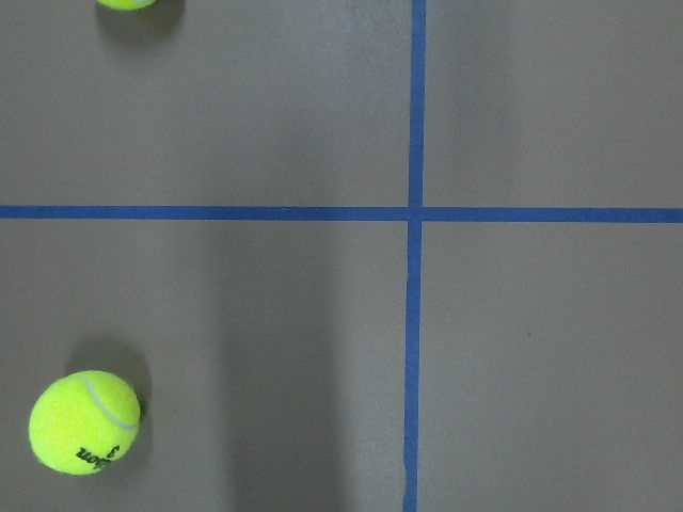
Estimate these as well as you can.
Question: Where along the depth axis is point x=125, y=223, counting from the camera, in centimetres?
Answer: Around 37.1 centimetres

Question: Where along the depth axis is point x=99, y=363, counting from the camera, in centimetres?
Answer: Around 37.6 centimetres

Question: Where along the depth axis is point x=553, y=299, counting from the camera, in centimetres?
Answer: Around 34.8 centimetres

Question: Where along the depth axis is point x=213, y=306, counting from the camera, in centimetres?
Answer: Around 36.8 centimetres

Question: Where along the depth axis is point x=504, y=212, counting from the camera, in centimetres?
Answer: Around 34.9 centimetres

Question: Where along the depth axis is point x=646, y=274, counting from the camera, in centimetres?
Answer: Around 34.3 centimetres

